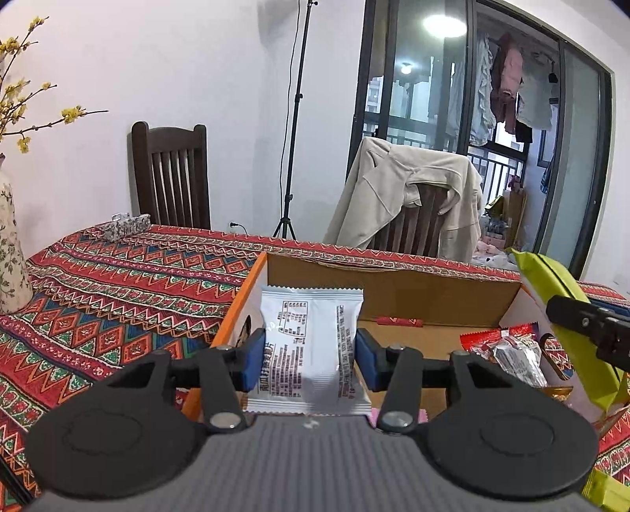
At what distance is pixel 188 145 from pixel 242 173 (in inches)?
26.87

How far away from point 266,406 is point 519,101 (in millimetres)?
3255

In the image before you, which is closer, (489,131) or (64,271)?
(64,271)

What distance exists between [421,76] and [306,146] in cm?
95.8

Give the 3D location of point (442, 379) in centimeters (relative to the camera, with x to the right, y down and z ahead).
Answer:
(4.6, 4.1, 9.1)

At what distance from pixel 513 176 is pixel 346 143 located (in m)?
2.976

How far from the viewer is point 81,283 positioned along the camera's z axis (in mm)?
320

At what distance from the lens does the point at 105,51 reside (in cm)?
39.5

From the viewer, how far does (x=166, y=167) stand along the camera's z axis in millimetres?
750

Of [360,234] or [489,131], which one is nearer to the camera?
[360,234]

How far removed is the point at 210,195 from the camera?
1.186 meters

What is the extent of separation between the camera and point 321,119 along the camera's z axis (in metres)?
1.569

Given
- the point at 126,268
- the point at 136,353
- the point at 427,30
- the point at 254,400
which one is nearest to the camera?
the point at 254,400

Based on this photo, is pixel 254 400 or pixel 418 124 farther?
pixel 418 124

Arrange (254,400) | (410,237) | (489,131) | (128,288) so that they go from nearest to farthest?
(254,400) → (128,288) → (410,237) → (489,131)

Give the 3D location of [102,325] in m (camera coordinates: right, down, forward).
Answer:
(-0.226, 0.068, 0.254)

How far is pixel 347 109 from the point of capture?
1617 millimetres

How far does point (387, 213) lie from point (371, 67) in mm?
1221

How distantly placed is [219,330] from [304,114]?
5.216 feet

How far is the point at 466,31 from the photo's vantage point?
4.492ft

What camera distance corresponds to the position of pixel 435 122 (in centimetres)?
171.2

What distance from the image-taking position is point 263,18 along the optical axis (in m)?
1.263

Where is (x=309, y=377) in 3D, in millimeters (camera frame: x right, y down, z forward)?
(-1, 55, 135)
